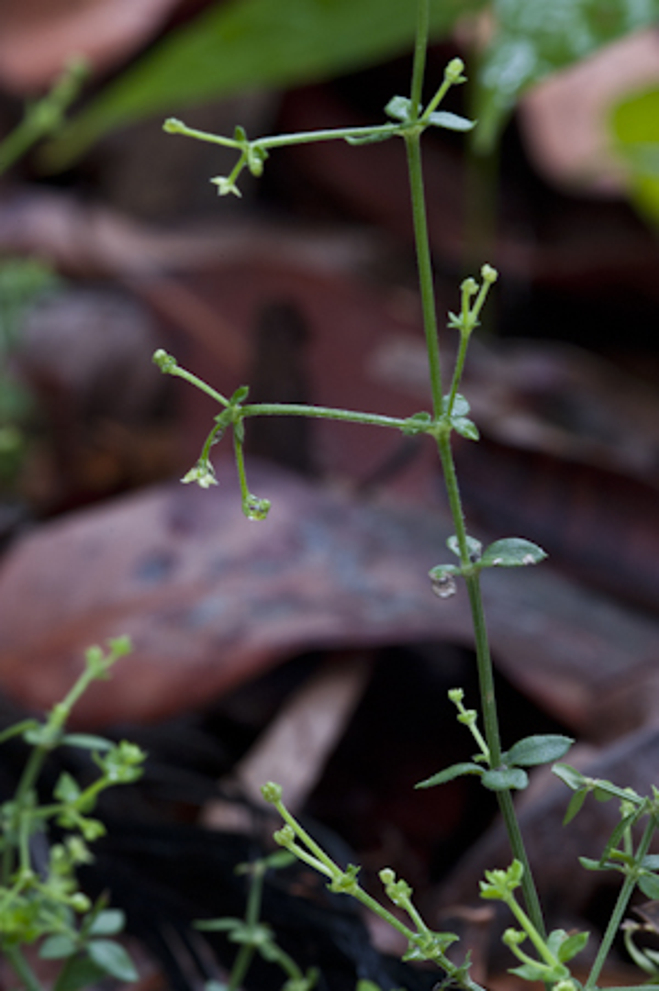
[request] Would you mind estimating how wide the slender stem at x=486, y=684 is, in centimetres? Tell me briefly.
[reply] Just about 0.1 centimetres.
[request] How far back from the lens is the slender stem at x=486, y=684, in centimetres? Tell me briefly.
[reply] 17.7 centimetres from the camera.
